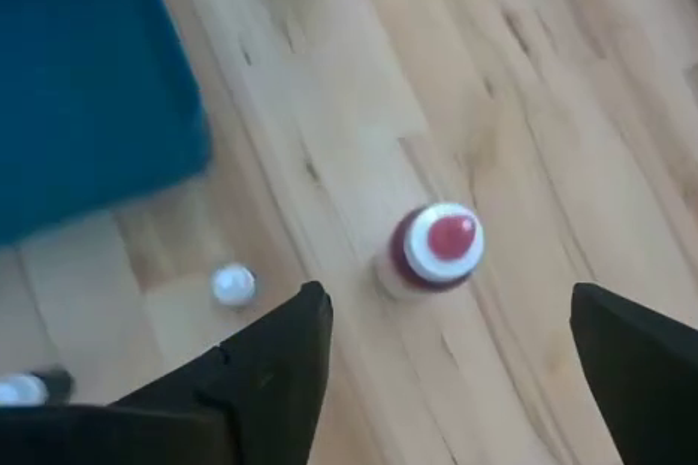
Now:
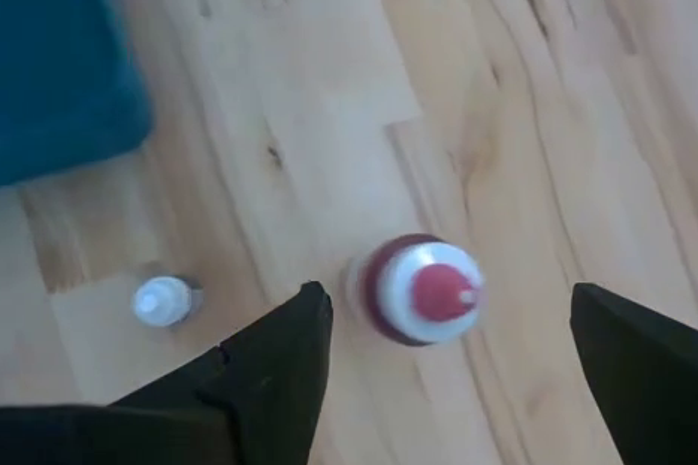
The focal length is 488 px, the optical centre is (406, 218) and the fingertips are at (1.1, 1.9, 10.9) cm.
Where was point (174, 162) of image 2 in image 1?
[232, 181]
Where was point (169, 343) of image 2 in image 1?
[235, 321]
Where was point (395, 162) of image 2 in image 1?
[410, 166]
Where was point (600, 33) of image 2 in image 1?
[573, 44]
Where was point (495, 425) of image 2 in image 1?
[518, 384]
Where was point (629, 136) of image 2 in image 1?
[610, 129]
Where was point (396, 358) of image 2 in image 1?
[425, 326]
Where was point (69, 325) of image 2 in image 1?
[158, 315]
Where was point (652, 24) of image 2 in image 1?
[618, 32]
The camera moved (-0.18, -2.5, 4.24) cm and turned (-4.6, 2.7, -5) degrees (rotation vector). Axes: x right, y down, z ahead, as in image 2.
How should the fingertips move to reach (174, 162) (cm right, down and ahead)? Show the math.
In image 1: (232, 181)
Lens distortion: small
Corrected for the turn = (232, 181) rotated by (4.6, -2.7, 5) degrees = (209, 124)
Shift in y = 124 - 162 = -38 px
Pixels from centre = 124 - 218 = -94 px
Depth = (focal length × move down - pixels from centre × move ahead) / shift = (488 × (-2.5) - (-94) × 4.24) / (-38) = (-1220 - (-398.56)) / (-38) = -821.44 / (-38) = 21.6 cm
Right of the camera = (x - centre x) × depth / focal length = (174 - 406) × 21.6 / 488 = -10.3 cm
Down from the camera = (y - centre y) × depth / focal length = (162 - 218) × 21.6 / 488 = -2.5 cm
Offset = (right, down, depth) - fingertips = (-10.3, -2.5, 21.6) - (1.1, 1.9, 10.9) = (-11.4, -4.4, 10.7) cm
Between the fingers? no
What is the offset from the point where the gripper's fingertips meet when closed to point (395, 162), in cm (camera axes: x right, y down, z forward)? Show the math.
In image 1: (410, 166)
Lens distortion: small
Corrected for the turn = (410, 166) rotated by (4.6, -2.7, 5) degrees = (393, 125)
Shift in y = 125 - 162 = -37 px
Pixels from centre = 125 - 218 = -93 px
Depth = (focal length × move down - pixels from centre × move ahead) / shift = (488 × (-2.5) - (-93) × 4.24) / (-37) = (-1220 - (-394.32)) / (-37) = -825.68 / (-37) = 22.3 cm
Right of the camera = (x - centre x) × depth / focal length = (395 - 406) × 22.3 / 488 = -0.5 cm
Down from the camera = (y - centre y) × depth / focal length = (162 - 218) × 22.3 / 488 = -2.6 cm
Offset = (right, down, depth) - fingertips = (-0.5, -2.6, 22.3) - (1.1, 1.9, 10.9) = (-1.6, -4.5, 11.4) cm
Between the fingers? no
